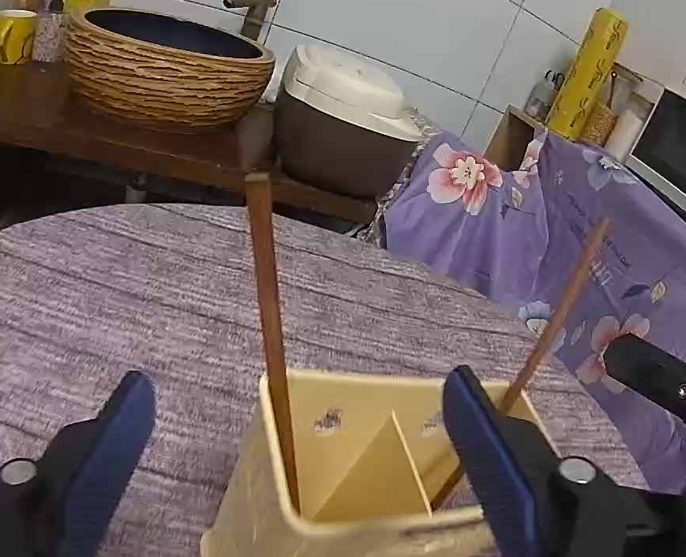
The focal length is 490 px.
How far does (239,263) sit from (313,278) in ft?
0.273

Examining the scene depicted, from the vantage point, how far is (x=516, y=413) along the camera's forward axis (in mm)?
235

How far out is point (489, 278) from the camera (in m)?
0.843

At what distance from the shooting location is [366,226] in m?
0.817

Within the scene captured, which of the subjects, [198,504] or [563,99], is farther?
[563,99]

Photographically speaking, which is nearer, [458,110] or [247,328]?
[247,328]

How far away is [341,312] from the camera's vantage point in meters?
0.502

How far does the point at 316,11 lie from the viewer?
99.3 centimetres

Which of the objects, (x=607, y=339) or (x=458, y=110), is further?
(x=458, y=110)

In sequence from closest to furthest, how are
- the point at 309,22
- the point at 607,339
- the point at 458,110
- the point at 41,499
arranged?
the point at 41,499 → the point at 607,339 → the point at 309,22 → the point at 458,110

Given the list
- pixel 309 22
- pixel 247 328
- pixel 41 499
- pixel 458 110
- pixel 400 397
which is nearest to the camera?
pixel 41 499

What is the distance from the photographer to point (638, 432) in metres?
0.689

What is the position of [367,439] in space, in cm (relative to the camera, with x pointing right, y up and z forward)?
(1.3, -7.8, 22.8)

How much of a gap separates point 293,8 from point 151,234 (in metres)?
0.762

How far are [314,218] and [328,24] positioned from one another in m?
0.543

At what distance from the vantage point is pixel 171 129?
69.5 centimetres

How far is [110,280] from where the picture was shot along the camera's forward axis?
399mm

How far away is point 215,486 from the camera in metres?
0.290

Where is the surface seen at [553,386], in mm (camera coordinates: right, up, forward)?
(254, -131, 533)

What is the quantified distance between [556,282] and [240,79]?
29.70 inches

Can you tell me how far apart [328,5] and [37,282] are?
0.928m

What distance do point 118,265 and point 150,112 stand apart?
1.129ft

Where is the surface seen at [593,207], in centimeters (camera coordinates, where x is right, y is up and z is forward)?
(54.5, 14.4, 94.4)
